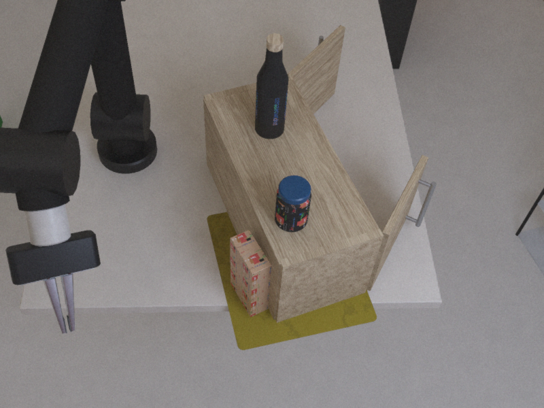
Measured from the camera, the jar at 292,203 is 4 feet away.
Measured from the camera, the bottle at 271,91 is 4 feet away.
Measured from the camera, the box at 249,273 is 4 feet away.
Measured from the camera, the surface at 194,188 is 5 feet away.
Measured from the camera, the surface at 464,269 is 8 feet away.
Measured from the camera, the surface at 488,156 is 9 feet away.
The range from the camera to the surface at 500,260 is 8 feet.
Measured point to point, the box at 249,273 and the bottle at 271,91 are 1 foot apart.
